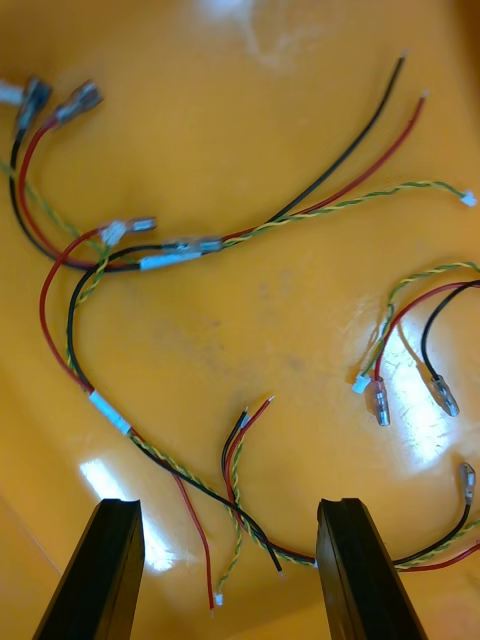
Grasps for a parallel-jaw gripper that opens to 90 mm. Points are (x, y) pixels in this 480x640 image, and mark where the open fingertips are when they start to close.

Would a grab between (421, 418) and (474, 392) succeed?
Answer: Yes

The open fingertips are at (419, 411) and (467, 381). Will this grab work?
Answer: Yes

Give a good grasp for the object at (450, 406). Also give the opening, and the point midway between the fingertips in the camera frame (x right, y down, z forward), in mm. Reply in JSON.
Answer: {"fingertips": [[411, 404], [467, 373]], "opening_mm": 28, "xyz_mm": [92, 31, 172]}

